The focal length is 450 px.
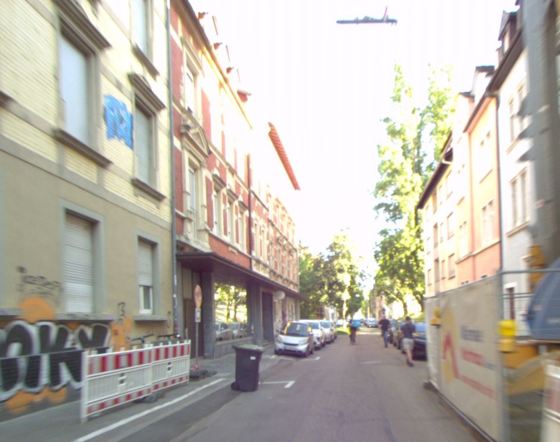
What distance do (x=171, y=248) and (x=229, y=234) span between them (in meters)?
6.50

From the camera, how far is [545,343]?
6127 millimetres

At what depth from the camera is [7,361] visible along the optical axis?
742 centimetres

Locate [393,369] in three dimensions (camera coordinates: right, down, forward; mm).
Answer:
(3745, 4775, 13687)

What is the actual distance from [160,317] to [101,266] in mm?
3116

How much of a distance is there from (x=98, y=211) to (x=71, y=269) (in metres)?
1.53

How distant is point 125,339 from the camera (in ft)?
36.0

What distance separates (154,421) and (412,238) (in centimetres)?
4302

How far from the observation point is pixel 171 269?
46.2ft

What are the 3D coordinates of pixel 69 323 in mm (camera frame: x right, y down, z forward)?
(-3952, 1991, 8820)

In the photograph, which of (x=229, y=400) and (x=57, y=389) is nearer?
(x=57, y=389)

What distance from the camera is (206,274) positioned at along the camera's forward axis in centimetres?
1748

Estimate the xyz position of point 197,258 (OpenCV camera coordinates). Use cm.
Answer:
(-243, 120, 1411)

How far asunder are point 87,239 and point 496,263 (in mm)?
16898

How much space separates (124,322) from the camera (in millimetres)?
11051

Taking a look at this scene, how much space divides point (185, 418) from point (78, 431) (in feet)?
5.49

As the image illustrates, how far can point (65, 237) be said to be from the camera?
9754 mm

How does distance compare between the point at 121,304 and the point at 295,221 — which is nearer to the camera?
the point at 121,304

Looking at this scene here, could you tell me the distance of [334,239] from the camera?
4838 centimetres

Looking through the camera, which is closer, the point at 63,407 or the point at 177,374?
the point at 63,407

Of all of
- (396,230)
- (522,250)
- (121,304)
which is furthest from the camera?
(396,230)

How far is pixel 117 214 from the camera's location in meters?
11.4

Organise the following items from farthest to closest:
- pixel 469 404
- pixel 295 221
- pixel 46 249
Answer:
pixel 295 221 > pixel 46 249 > pixel 469 404
